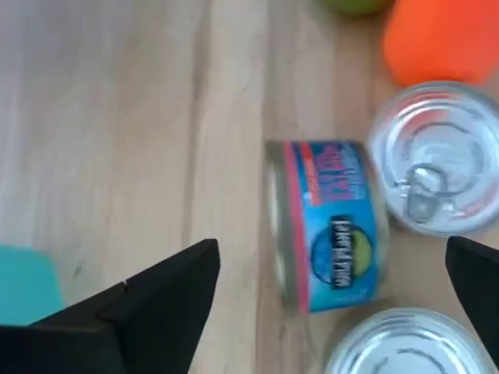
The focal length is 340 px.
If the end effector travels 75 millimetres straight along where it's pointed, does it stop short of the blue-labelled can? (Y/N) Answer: N.
